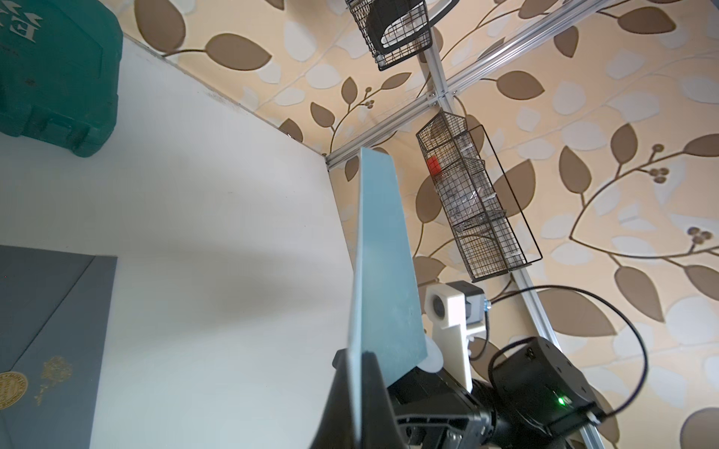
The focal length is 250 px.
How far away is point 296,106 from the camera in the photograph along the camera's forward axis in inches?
25.58

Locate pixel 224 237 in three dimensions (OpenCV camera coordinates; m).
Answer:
(-0.218, 0.021, 0.408)

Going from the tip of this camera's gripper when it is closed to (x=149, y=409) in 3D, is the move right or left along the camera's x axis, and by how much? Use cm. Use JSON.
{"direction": "left", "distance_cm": 21.9}

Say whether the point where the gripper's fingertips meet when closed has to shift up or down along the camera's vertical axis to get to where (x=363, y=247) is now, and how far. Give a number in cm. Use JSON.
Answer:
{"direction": "up", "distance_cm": 3.9}

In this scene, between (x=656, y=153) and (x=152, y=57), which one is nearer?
(x=152, y=57)

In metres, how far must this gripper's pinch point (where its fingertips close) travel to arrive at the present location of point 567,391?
0.24

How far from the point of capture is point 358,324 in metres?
0.09

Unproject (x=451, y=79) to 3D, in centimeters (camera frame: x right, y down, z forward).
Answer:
(26.3, -38.3, 70.8)

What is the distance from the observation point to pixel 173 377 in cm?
28.8

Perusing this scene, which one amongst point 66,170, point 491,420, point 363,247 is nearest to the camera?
point 363,247

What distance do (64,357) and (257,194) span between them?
0.33m

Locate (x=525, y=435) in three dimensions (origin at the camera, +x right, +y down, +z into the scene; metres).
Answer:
(0.160, 0.191, 0.241)

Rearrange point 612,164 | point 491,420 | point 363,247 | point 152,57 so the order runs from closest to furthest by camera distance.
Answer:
point 363,247
point 491,420
point 152,57
point 612,164

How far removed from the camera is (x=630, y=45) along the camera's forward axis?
0.56 m

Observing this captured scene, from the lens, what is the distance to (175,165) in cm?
38.0

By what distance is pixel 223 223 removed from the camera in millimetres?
416

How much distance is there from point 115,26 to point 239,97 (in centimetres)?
25.1

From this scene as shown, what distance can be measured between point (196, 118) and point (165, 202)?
17.9cm

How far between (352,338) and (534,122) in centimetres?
75.2

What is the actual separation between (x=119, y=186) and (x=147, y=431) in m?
0.26

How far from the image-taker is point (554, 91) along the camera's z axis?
24.24 inches

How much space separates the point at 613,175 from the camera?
1.789 ft

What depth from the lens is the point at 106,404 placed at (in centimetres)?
23.7

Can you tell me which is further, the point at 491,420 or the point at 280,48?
the point at 280,48

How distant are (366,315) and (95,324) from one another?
30.6cm

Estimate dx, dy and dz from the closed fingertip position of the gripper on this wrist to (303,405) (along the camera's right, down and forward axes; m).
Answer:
(-0.092, 0.236, 0.327)

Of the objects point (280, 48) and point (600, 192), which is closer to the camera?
point (280, 48)
